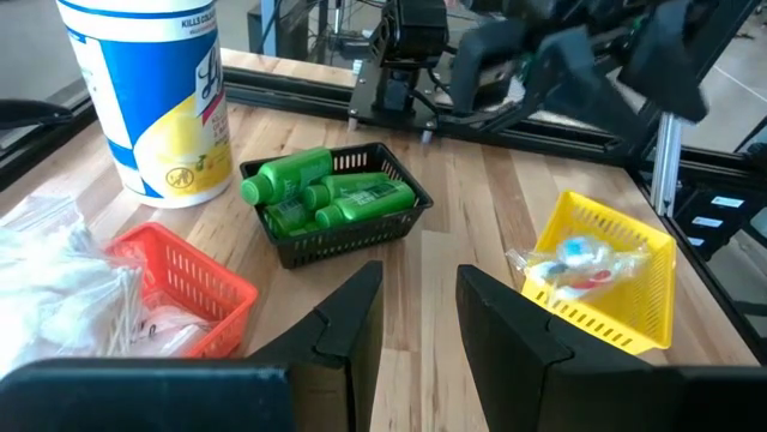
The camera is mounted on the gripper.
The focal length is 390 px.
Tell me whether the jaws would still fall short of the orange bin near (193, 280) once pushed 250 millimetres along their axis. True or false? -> false
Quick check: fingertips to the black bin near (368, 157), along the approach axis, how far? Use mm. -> 331
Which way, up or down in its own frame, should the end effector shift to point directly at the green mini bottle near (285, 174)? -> down
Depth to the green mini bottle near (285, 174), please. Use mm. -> 335
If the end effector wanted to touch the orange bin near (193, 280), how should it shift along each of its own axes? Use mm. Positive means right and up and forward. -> -156, -87, 161
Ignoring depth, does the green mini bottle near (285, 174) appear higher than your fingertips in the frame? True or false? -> true
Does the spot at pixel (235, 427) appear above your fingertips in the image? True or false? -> false
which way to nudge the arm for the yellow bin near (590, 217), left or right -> right
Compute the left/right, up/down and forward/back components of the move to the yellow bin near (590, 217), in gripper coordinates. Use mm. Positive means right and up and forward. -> 203, -82, 287
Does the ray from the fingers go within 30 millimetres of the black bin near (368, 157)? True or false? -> false
